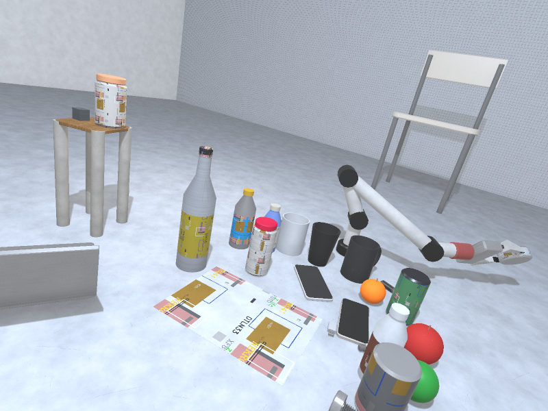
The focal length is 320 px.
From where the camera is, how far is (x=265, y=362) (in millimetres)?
576

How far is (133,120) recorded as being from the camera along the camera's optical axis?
2.419m

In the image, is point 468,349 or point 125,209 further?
point 125,209

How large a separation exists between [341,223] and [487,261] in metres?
0.503

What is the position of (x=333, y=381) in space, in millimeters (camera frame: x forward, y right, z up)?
(566, 104, -311)

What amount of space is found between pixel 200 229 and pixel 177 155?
1.129 m

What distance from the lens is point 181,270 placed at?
78.2 cm

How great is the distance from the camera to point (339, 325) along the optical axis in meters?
0.697

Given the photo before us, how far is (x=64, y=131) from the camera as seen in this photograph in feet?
2.535

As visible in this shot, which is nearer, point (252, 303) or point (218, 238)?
point (252, 303)

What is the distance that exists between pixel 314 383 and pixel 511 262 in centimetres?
81.9

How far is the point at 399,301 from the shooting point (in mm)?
747

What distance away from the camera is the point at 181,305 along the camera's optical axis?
0.666 m

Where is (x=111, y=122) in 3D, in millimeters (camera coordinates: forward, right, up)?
(790, -399, 203)

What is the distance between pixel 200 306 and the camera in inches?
26.60

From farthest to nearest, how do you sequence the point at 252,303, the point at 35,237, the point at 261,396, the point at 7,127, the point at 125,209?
the point at 7,127 → the point at 125,209 → the point at 35,237 → the point at 252,303 → the point at 261,396

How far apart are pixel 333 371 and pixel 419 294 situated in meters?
0.277
